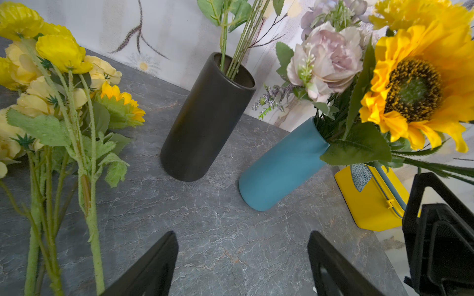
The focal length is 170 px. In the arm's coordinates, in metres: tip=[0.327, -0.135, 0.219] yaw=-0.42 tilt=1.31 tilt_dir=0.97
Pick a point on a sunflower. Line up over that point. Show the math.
Sunflower: at (418, 100)
Going straight down, the gripper lands at: (156, 288)
Offset right in the image: about 0.099 m
Offset up in the image: about 0.084 m
Image right, in the arm's axes = (cos(yaw), sin(yaw)) = (cos(-0.42), sin(-0.42)) = (0.913, -0.408)
Image up, in the arm's axes = (-sin(yaw), cos(yaw)) = (0.408, 0.913)
Move = offset right * image right + offset up * image up = 0.099 * (0.913, -0.408) + 0.084 * (0.408, 0.913) = (0.125, 0.036) m
Target = tip + move = (0.327, -0.135) + (0.125, 0.036) = (0.452, -0.099) m
Distance to move = sqrt(0.125^2 + 0.036^2) = 0.130 m
Lined up to begin with (within 0.02 m)? 0.130 >= 0.02, so no
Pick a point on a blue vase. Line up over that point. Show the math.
Blue vase: at (290, 162)
Going straight down, the gripper lands at: (156, 288)
Offset right in the image: about 0.134 m
Offset up in the image: about 0.149 m
Image right, in the arm's axes = (cos(yaw), sin(yaw)) = (cos(-0.42), sin(-0.42)) = (0.913, -0.408)
Image up, in the arm's axes = (-sin(yaw), cos(yaw)) = (0.408, 0.913)
Move = offset right * image right + offset up * image up = 0.134 * (0.913, -0.408) + 0.149 * (0.408, 0.913) = (0.183, 0.081) m
Target = tip + move = (0.327, -0.135) + (0.183, 0.081) = (0.510, -0.054) m
Distance to move = sqrt(0.183^2 + 0.081^2) = 0.200 m
Lined up to begin with (within 0.02 m)? 0.200 >= 0.02, so no
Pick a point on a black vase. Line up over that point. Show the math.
Black vase: at (218, 100)
Going straight down, the gripper lands at: (156, 288)
Offset right in the image: about -0.021 m, after correcting for the viewing angle (in raw pixels, the point is right of the landing spot)
Offset up in the image: about 0.154 m
Image right, in the arm's axes = (cos(yaw), sin(yaw)) = (cos(-0.42), sin(-0.42)) = (0.913, -0.408)
Image up, in the arm's axes = (-sin(yaw), cos(yaw)) = (0.408, 0.913)
Move = offset right * image right + offset up * image up = -0.021 * (0.913, -0.408) + 0.154 * (0.408, 0.913) = (0.044, 0.149) m
Target = tip + move = (0.327, -0.135) + (0.044, 0.149) = (0.371, 0.014) m
Distance to move = sqrt(0.044^2 + 0.149^2) = 0.155 m
Lined up to begin with (within 0.02 m)? 0.155 >= 0.02, so no
